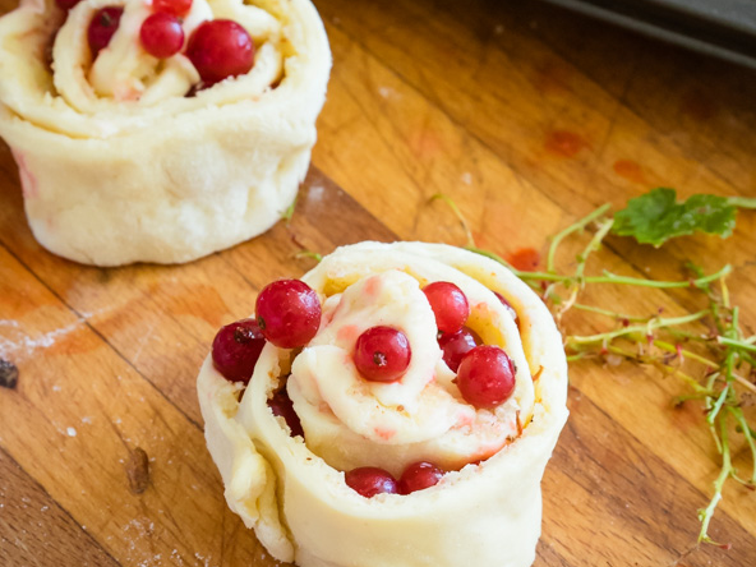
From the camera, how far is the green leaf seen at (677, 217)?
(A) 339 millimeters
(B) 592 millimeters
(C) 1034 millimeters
(A)
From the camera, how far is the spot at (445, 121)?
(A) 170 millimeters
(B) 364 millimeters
(B)
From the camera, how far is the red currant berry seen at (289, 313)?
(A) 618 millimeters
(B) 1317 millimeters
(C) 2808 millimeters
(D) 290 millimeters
(D)
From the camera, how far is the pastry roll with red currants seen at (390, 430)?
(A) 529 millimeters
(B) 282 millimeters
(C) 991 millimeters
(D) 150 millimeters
(B)
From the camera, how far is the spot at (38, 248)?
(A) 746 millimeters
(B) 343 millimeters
(B)
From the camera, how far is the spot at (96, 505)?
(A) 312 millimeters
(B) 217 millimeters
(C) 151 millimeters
(A)
